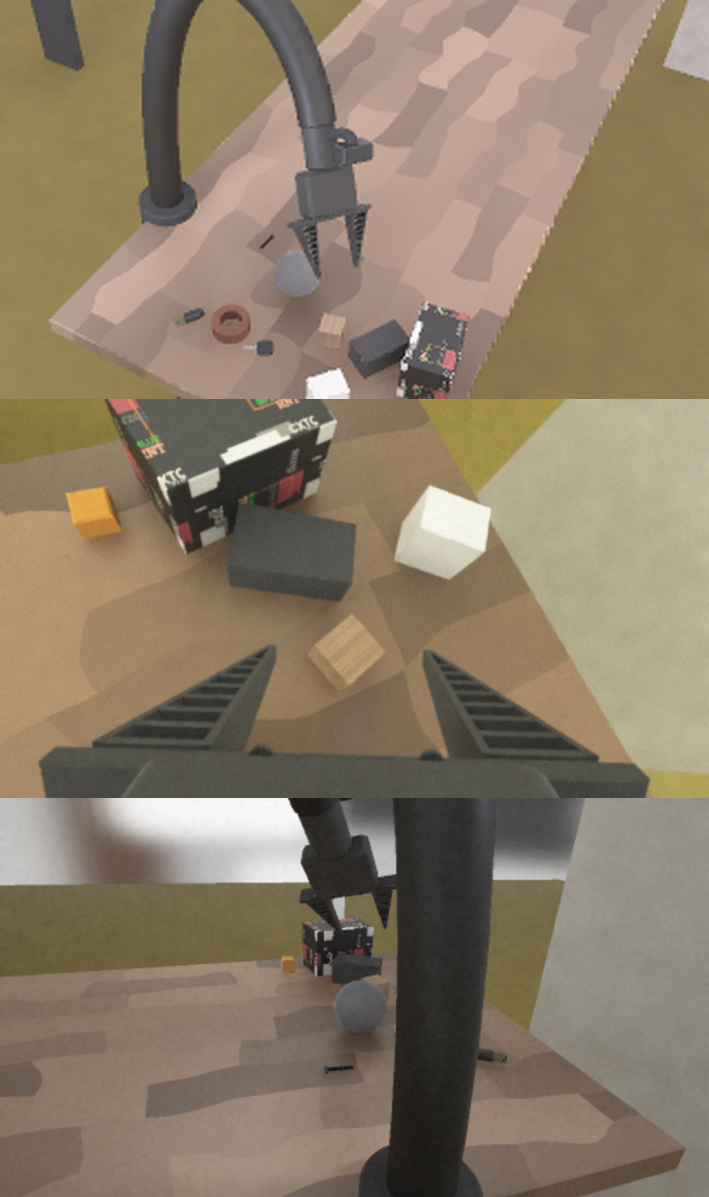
In the end effector's own frame, reaching the box at (222,457) takes a move of 6.7cm left, 7.8cm up and 7.5cm forward.
The axial distance from the jaws to the block at (346,653) is 7.6cm.
To be in line with the block at (346,653), the fingertips should slide 0.3cm left.
